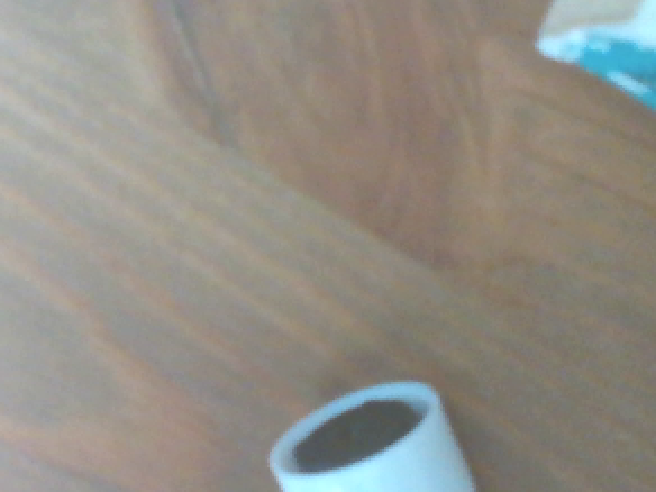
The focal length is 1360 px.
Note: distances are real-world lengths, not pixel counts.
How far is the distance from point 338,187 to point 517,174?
17 mm

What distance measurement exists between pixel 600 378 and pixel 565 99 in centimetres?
2.8

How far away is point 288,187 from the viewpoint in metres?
0.129

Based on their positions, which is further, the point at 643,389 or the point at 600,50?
the point at 643,389

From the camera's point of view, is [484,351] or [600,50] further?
[484,351]

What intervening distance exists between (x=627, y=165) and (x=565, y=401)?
2.4 cm

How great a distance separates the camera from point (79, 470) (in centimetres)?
13.8

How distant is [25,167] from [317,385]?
3.6 centimetres

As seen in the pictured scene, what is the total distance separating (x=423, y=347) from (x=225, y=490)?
0.082ft

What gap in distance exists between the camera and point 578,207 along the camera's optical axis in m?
0.130

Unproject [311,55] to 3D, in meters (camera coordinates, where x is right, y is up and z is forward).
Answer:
(-0.002, 0.018, 0.126)

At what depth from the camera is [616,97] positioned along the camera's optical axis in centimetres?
12.8

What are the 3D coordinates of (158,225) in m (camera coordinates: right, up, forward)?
(-0.016, 0.002, 0.130)

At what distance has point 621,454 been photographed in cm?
13.8

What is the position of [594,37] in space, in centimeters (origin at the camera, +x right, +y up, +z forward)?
(2.0, 1.6, 10.4)

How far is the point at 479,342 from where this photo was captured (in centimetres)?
13.4

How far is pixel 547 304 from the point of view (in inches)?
5.24

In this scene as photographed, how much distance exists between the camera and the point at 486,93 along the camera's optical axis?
0.127 metres

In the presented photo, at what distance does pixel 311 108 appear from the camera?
127mm
